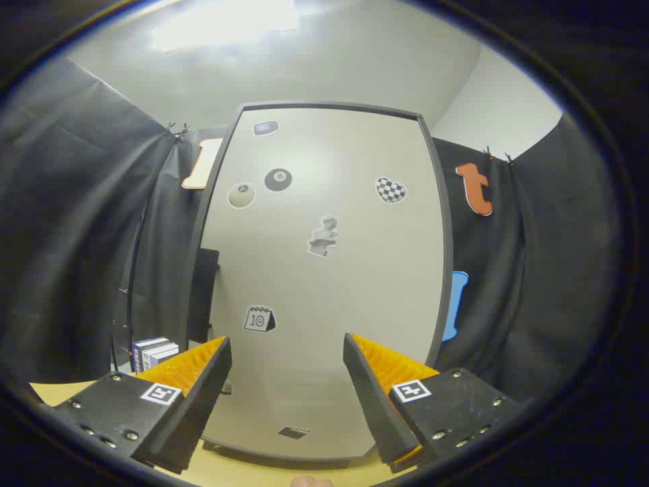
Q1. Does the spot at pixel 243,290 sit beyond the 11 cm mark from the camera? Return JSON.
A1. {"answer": true}

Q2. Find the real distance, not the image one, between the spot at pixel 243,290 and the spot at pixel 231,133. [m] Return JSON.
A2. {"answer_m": 0.317}

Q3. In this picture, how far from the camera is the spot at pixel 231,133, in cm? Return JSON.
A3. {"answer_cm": 33.3}

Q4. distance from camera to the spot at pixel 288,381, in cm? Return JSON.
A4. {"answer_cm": 24.3}

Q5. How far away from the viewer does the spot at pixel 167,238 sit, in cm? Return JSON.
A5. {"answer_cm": 67.0}

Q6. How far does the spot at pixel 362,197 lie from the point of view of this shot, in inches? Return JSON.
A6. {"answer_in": 11.9}

